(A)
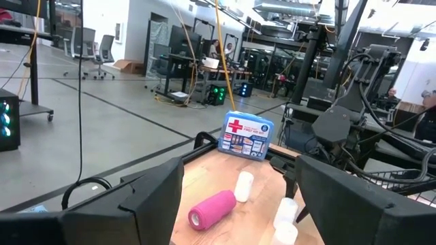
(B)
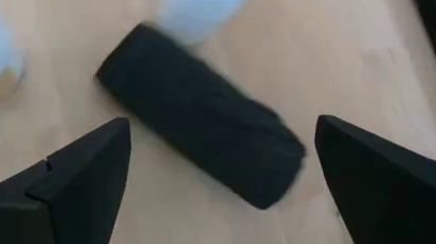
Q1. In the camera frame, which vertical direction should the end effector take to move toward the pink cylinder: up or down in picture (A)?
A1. Down.

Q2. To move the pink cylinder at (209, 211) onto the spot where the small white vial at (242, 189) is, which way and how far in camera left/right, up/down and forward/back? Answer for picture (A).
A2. Right 0.069m, up 0.012m, forward 0.091m.

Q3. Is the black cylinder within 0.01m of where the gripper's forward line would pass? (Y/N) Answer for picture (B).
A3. N.

